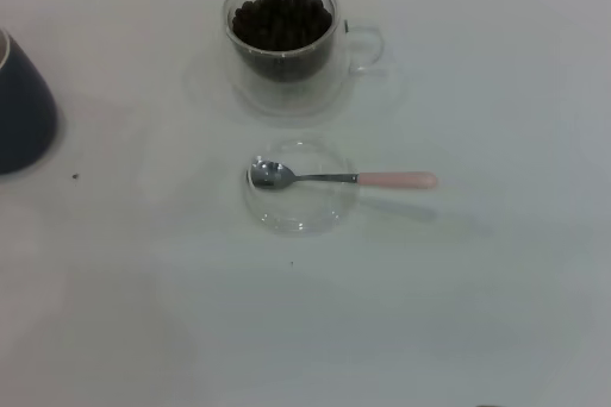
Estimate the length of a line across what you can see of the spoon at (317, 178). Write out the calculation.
Actual size ≈ 14.1 cm
Opposite edges: (248, 173), (434, 187)
Size in the image = √((434 - 248)² + (187 - 173)²) = 187 px
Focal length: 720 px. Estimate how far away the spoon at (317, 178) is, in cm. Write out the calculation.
Depth = focal length · actual size / size in the image = 720 · 14.1 / 187 = 54.3 cm
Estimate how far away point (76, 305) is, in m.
0.497
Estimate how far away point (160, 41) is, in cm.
61.4
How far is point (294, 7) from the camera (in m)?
0.553
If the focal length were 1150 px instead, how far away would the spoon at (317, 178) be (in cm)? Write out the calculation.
Depth = focal length · actual size / size in the image = 1150 · 14.1 / 187 = 86.7 cm
